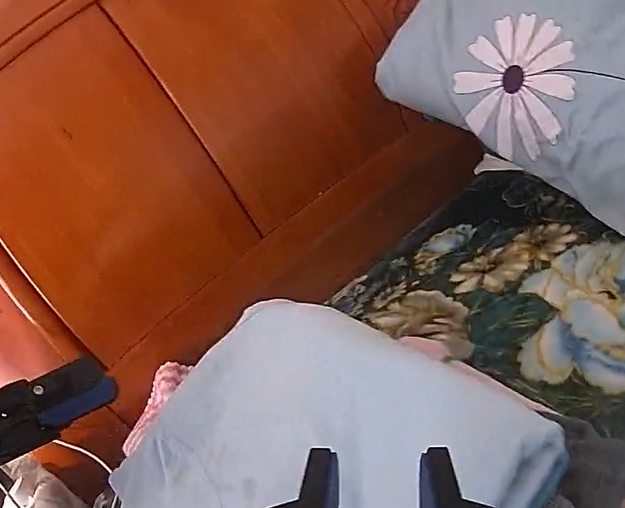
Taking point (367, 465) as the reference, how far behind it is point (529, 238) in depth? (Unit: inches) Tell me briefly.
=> 14.2 inches.
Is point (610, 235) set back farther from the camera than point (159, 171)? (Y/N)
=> N
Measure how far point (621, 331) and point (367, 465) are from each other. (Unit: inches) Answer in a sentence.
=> The distance is about 11.9 inches.
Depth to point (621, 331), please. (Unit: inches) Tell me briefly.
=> Around 15.1 inches.
